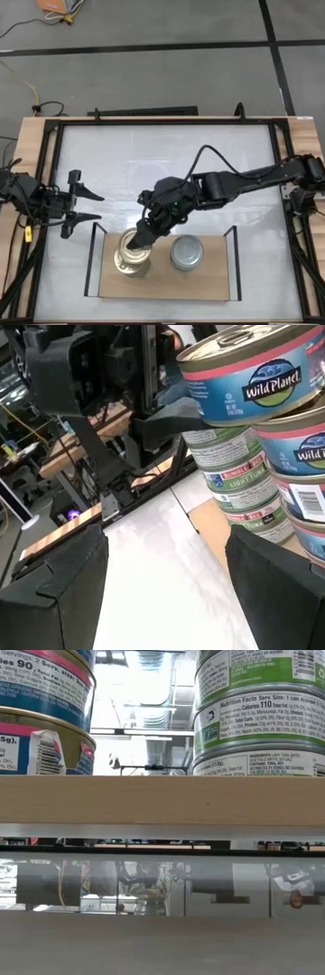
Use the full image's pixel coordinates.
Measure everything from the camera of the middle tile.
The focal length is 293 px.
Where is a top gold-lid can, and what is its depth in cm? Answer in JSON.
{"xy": [255, 370], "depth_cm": 15.6}
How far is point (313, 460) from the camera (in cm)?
17.0
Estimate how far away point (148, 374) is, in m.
0.223
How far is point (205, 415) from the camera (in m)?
0.196
